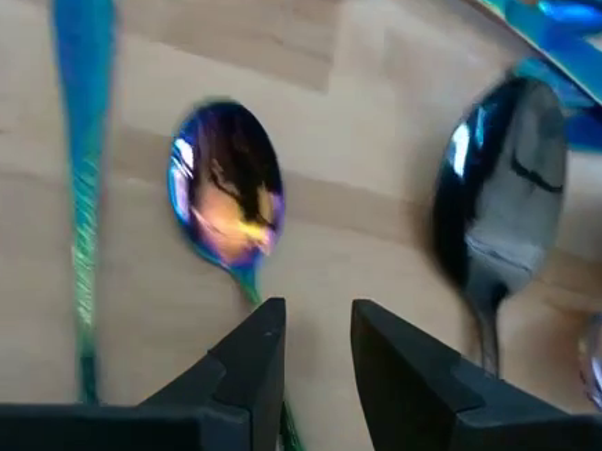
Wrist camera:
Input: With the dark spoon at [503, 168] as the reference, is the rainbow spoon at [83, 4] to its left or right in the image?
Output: Left.
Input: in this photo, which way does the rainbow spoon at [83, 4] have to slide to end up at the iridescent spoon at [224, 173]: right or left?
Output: Right.
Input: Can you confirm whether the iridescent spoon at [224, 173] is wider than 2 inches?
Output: No.
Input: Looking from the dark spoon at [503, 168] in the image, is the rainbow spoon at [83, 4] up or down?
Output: Up.
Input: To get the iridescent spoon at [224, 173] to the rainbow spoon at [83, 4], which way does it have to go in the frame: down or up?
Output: Up.
